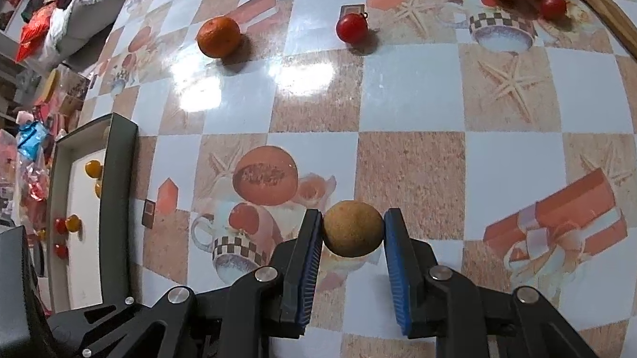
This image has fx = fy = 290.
(1) If you counted objects on each side of the photo's vertical midline, which side's count, left or right, would include the dark-rimmed tray at <120, 163>? Return JSON.
Solution: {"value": "left"}
(2) Reading the image from its top edge downward, does the red tomato at <352, 28> come before the brown round fruit at <353, 228>? Return JSON.
Solution: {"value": "yes"}
(3) Sliding a ruler held flat across the picture from its bottom edge upward, which of the red tomato at <352, 28> or the brown round fruit at <353, 228> does the ruler reach first? Return JSON.
Solution: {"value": "the brown round fruit"}
